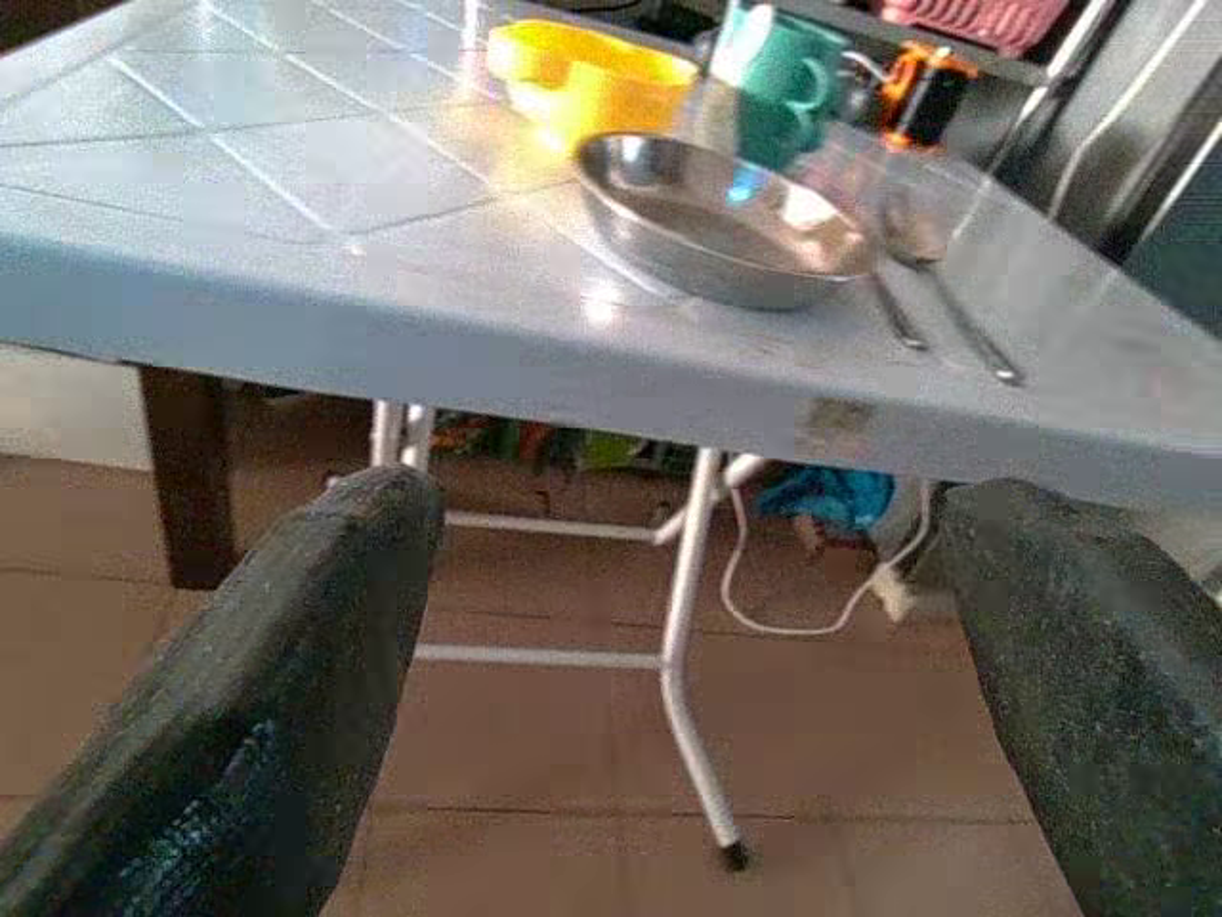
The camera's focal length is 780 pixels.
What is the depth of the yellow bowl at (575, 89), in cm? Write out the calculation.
Actual size ~ 11.0 cm
Opposite edges: (489, 66), (675, 117)
Apparent size = sqrt((675 - 489)**2 + (117 - 66)**2) = 193 px
Depth = focal length * actual size / apparent size = 780 * 11.0 / 193 = 44.5 cm
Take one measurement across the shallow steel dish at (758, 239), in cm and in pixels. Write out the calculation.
Actual size ~ 15.0 cm
Opposite edges: (580, 181), (861, 274)
Apparent size = sqrt((861 - 580)**2 + (274 - 181)**2) = 296 px
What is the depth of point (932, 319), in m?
0.43
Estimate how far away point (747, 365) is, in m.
0.33
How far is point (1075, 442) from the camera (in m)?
0.38
